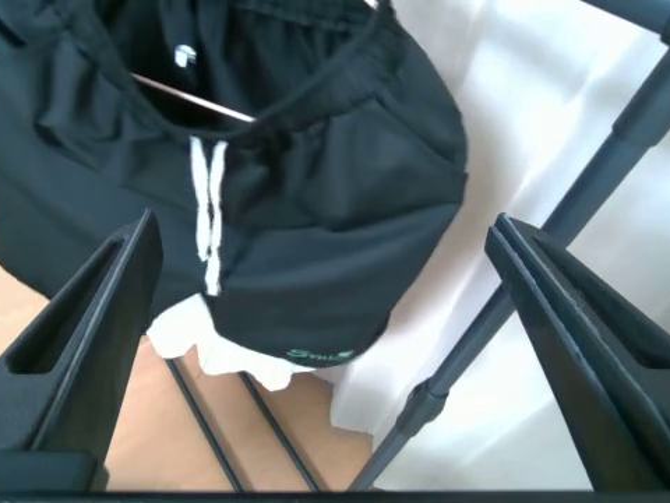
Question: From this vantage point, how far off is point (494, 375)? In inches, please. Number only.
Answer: 30.5

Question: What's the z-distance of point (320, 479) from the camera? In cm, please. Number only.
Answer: 109.7

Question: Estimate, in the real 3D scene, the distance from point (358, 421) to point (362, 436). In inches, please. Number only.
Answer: 2.3

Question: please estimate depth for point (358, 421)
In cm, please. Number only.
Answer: 116.7

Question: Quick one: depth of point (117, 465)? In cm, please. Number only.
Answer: 104.6

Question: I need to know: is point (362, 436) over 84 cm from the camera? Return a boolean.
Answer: true

